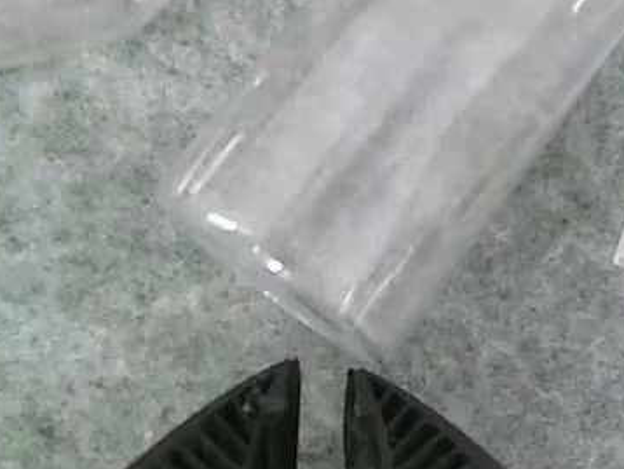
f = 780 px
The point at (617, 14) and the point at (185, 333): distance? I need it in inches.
Approximately 3.9 inches.

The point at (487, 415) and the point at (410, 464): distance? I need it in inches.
Approximately 1.3 inches.

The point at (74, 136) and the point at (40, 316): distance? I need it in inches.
Approximately 1.2 inches.

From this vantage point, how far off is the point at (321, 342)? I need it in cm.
Somewhere near 13.5 centimeters.

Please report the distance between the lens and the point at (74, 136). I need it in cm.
13.7 centimeters, roughly.

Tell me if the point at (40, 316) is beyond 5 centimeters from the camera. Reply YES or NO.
YES

